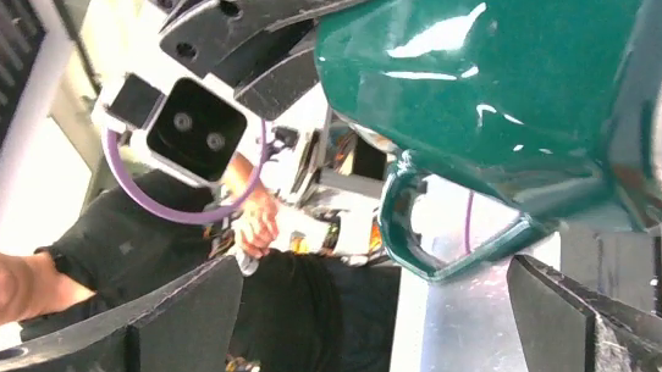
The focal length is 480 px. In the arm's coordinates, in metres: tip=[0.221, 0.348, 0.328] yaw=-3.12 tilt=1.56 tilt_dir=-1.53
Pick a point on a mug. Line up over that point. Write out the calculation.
Mug: pixel (563, 66)
Where the gripper would land: (442, 280)
Gap right in the image ≈ 0.083 m
Gap up in the image ≈ -0.002 m
Image right, in the arm's axes = (cos(yaw), sin(yaw)) = (cos(-3.12), sin(-3.12)) = (-1.000, -0.022)
Image up, in the arm's axes = (-sin(yaw), cos(yaw)) = (0.022, -1.000)
Move = gap right × image right + gap up × image up = 0.083 × (-1.000, -0.022) + (-0.002) × (0.022, -1.000) = (-0.083, 0.000) m
Target = tip + move = (0.221, 0.348) + (-0.083, 0.000) = (0.138, 0.348) m
Length of the move = √((-0.083)² + 0.000²) = 0.083 m
Already lined up (within 0.02 m)? 0.083 ≥ 0.02, so no
